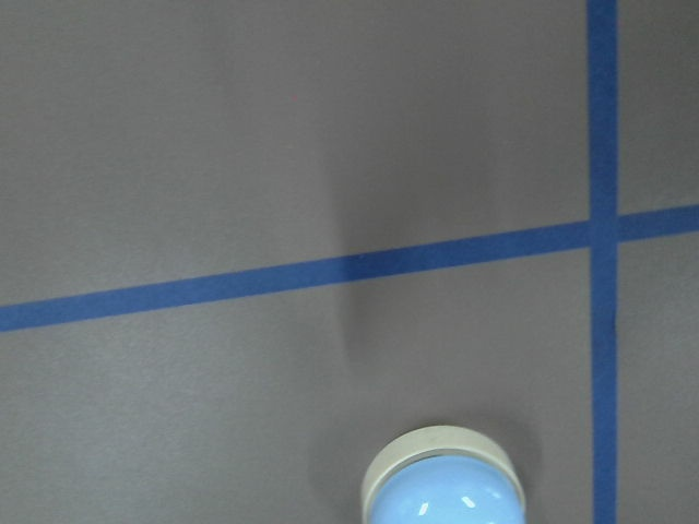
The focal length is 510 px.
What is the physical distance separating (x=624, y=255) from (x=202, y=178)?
0.160 m

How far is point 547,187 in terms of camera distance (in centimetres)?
18.5

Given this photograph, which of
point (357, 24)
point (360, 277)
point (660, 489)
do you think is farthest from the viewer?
point (660, 489)

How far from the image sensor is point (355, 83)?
177 millimetres

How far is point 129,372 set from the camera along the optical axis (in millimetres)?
203

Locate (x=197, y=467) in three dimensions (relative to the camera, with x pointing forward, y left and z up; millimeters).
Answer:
(214, 64, -86)

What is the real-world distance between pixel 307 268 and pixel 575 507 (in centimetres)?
15.6

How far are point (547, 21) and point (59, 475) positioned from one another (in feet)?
0.857

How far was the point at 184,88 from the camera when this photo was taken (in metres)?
0.177

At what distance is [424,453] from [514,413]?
0.043 meters

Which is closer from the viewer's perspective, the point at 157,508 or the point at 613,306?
the point at 613,306

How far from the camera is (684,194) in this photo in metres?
0.186

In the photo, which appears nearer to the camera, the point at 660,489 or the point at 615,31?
the point at 615,31

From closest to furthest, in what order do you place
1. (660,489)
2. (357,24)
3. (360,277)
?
(357,24), (360,277), (660,489)

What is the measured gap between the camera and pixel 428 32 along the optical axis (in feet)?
0.565

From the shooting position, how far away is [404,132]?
181 mm

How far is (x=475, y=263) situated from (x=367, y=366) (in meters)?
0.058

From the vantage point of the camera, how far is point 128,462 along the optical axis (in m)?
0.213

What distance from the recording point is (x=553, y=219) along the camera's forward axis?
0.188 metres

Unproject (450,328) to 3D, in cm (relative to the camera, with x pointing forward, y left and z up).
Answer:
(19.8, -3.9, -2.5)

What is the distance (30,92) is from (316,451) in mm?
173

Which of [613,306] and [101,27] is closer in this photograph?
[101,27]

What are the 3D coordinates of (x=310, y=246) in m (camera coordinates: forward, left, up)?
(0.190, 0.015, 0.007)
